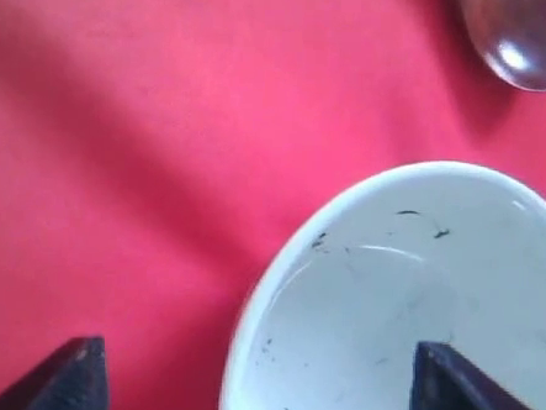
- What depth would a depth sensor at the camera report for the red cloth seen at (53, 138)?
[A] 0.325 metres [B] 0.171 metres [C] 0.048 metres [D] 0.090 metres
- B
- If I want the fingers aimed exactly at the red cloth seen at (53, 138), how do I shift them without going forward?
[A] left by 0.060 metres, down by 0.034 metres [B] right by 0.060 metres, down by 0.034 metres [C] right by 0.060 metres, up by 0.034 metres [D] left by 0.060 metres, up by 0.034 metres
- D
